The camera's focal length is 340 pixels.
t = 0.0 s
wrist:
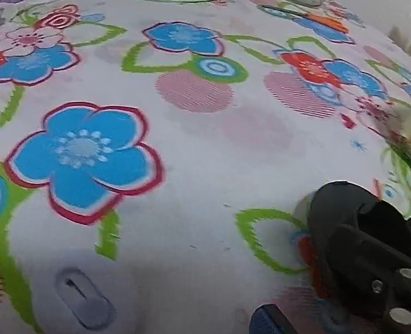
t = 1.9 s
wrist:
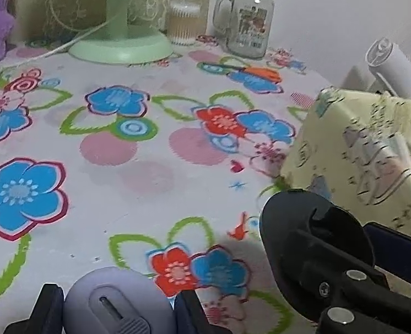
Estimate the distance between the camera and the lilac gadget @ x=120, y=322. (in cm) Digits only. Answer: 10.3
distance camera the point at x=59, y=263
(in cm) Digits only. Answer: 19.9
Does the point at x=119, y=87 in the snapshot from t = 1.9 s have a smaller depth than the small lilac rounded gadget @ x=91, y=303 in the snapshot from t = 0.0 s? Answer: No
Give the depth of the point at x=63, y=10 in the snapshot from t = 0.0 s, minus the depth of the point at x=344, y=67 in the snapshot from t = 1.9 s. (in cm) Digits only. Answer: -52.7
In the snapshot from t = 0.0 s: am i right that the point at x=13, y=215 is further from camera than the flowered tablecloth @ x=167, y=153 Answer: No
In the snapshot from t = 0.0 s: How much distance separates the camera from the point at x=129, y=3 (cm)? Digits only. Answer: 37.5
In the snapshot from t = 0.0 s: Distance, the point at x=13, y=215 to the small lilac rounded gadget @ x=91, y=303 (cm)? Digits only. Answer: 6.4
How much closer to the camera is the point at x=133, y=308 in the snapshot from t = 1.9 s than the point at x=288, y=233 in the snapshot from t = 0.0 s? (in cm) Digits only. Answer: 5.4
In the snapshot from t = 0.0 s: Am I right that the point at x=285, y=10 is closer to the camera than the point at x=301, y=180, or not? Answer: No
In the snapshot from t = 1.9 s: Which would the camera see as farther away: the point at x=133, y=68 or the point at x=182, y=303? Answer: point at x=133, y=68
